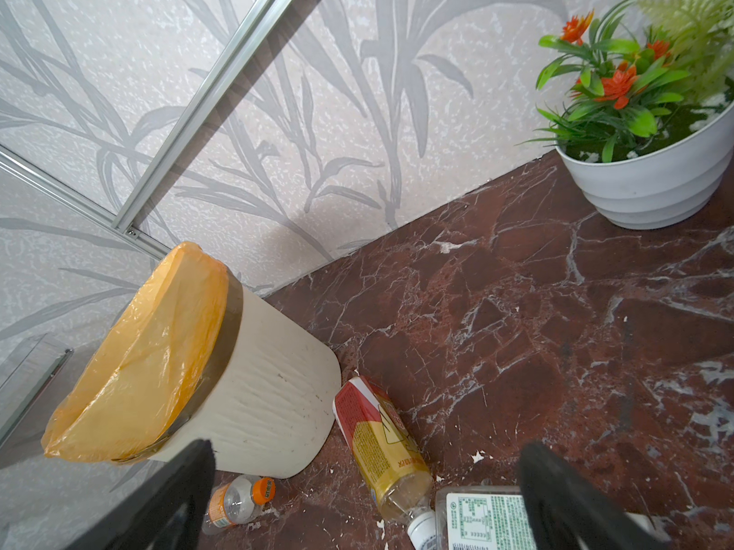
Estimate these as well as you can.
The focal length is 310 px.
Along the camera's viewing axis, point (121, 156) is 64.4cm out.
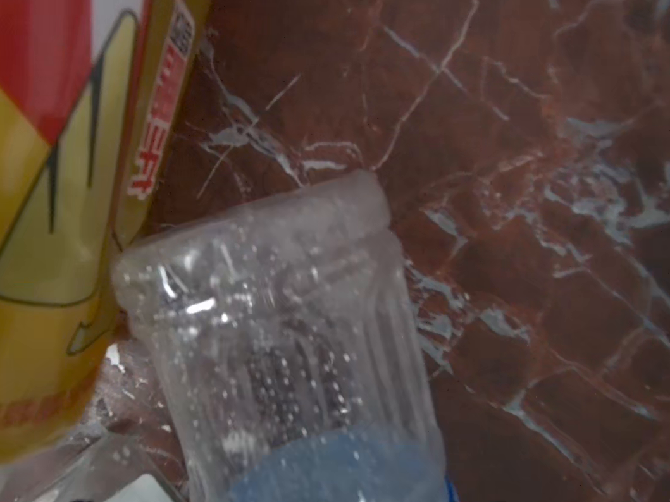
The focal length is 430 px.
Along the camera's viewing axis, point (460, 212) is 13.7cm out.
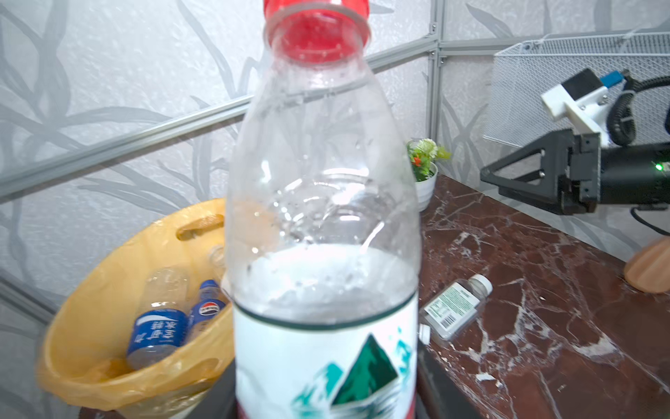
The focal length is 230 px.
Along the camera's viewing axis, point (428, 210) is 71.8cm out.
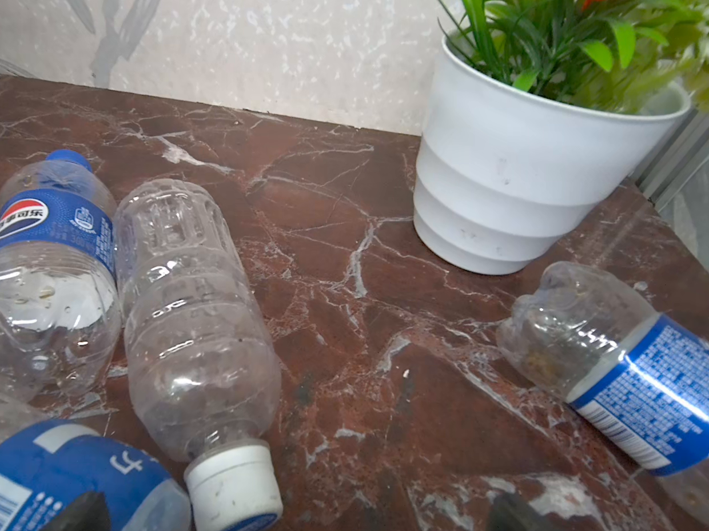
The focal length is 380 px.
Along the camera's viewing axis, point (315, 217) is 30.1cm out.
